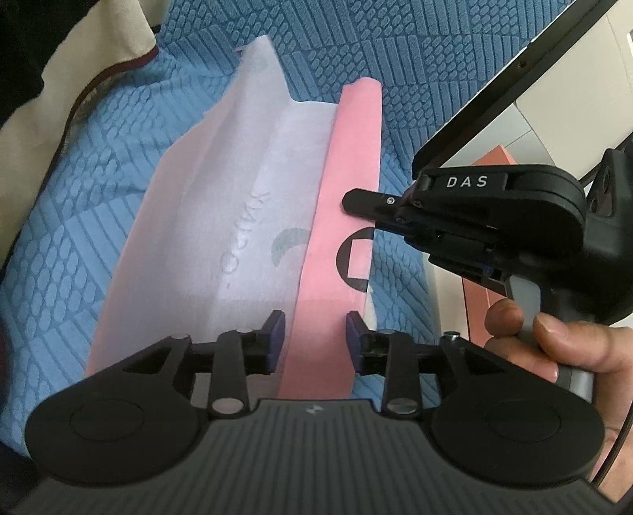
| the surface at (535, 107) depth beyond the surface at (292, 22) | 6 centimetres |
| distance from camera to the surface at (436, 358) | 9 centimetres |
| dist the surface at (436, 358) to the surface at (389, 424) | 4 centimetres |
| the surface at (302, 75) / the surface at (543, 122) distance | 35 centimetres |
| the surface at (302, 75) distance from viewpoint | 29 centimetres |
| sensor-to-surface at (389, 424) distance | 5 centimetres |
